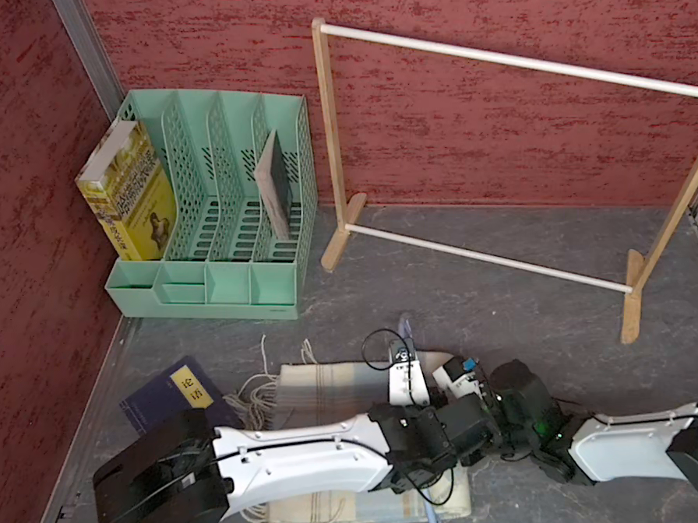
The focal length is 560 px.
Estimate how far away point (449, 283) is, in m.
1.113
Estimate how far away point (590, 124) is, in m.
1.109
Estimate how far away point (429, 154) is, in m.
1.167
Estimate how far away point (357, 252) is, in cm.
116.3
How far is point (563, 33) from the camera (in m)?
0.958
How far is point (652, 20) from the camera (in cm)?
94.2
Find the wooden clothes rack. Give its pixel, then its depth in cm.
(349, 206), 122.5 cm
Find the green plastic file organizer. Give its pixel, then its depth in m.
(227, 265), 1.013 m
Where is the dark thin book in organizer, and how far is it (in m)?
(271, 176), 1.032 m
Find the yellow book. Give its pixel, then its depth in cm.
(125, 183), 95.7 cm
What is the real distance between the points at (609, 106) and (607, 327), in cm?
41.9
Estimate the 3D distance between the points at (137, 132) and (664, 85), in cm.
84.8
